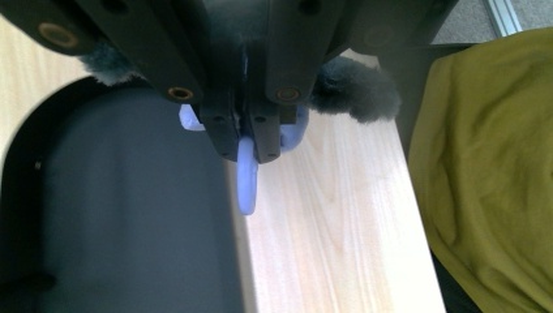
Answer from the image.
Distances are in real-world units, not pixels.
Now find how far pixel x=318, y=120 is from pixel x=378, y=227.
0.101 m.

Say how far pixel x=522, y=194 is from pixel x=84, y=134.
0.394 m.

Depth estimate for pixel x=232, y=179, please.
0.230 m.

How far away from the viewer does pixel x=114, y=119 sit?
0.236 m.

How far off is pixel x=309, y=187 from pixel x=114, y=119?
0.172 m.

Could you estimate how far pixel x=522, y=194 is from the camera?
0.264 m.

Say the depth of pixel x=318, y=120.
0.246 m.

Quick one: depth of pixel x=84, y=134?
0.232 m.

